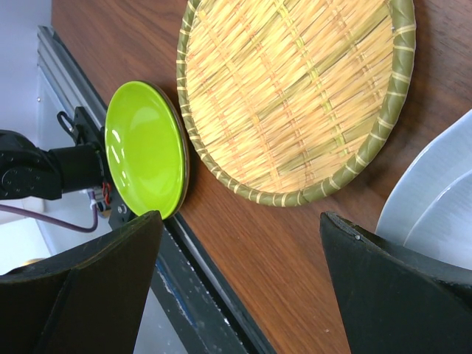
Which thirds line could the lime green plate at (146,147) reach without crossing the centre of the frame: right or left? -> left
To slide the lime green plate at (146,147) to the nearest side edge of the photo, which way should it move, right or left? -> left
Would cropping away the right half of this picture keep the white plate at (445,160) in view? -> no
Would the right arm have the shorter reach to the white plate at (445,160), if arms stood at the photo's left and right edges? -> yes
